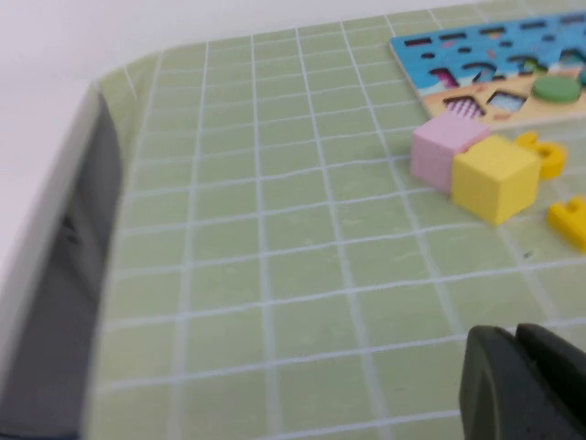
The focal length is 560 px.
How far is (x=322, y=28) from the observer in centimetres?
65.8

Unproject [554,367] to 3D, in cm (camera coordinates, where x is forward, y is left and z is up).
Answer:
(9.5, -4.4, -2.4)

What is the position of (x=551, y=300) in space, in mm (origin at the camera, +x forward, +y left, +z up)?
(300, -137, -40)

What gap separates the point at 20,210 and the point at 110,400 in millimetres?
248

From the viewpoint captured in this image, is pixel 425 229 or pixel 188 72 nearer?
pixel 425 229

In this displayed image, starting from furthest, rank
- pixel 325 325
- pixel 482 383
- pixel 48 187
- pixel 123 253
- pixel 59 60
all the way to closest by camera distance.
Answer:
pixel 59 60 → pixel 48 187 → pixel 123 253 → pixel 325 325 → pixel 482 383

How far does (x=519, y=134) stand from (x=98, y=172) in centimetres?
51.7

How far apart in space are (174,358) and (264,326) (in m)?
0.05

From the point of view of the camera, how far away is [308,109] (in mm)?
506

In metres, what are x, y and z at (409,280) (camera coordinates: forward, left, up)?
(0.325, -0.067, -0.032)

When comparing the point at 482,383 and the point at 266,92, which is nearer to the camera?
the point at 482,383

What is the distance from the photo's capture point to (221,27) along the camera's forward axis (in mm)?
668

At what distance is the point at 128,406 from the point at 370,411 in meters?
0.12

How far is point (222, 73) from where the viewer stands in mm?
591

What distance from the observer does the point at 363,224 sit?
0.37 meters

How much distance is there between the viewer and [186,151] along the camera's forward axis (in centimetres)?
47.3

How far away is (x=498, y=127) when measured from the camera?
437 mm

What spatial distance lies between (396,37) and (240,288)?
15.21 inches

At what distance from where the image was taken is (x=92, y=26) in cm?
65.7

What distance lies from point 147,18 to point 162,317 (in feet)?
1.48

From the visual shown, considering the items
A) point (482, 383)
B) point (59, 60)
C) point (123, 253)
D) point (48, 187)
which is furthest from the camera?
point (59, 60)

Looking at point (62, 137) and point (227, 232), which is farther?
point (62, 137)

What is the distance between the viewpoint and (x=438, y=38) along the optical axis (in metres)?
0.58
